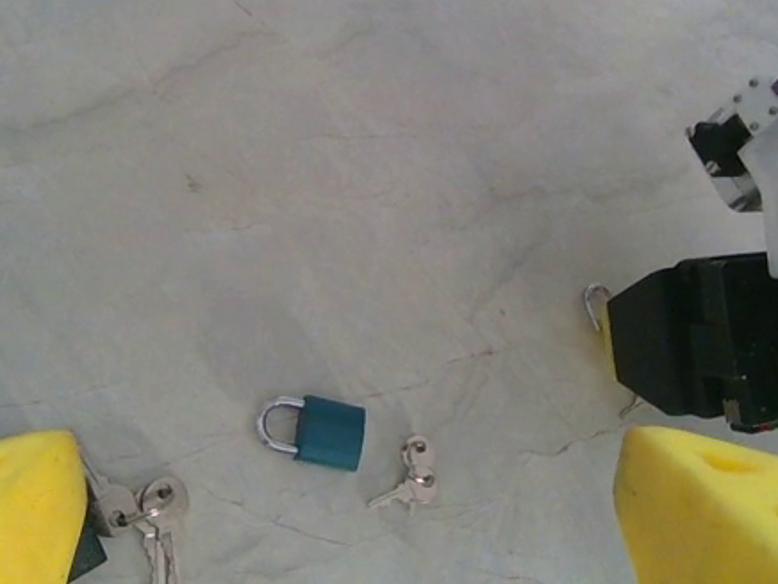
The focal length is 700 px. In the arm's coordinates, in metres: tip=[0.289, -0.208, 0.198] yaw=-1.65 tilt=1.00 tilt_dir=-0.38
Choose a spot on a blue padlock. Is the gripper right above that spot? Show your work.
Blue padlock: pixel (331, 425)
Where the gripper would land: (130, 532)
Error right in the picture: about 0.068 m
Error up in the picture: about 0.038 m
Picture right, in the arm's axes = (cos(yaw), sin(yaw)) = (cos(-1.65), sin(-1.65)) = (-0.079, -0.997)
Picture up, in the arm's axes = (-sin(yaw), cos(yaw)) = (0.997, -0.079)
Move = error right * picture right + error up * picture up = 0.068 * (-0.079, -0.997) + 0.038 * (0.997, -0.079) = (0.033, -0.071) m
Goal = tip + move = (0.289, -0.208) + (0.033, -0.071) = (0.322, -0.279) m
Distance to move = sqrt(0.033^2 + (-0.071)^2) = 0.078 m
Lined up (within 0.02 m)? 0.078 >= 0.02, so no
